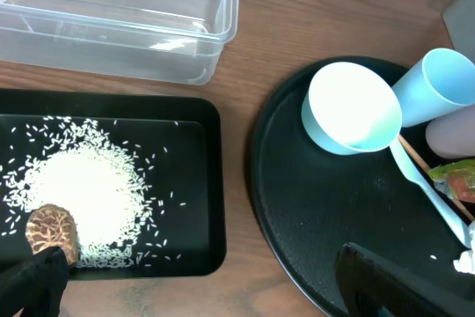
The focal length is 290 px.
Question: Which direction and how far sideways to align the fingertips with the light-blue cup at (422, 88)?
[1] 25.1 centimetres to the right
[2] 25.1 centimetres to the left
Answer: 1

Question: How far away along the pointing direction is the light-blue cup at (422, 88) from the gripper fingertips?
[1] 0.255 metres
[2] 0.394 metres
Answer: 1

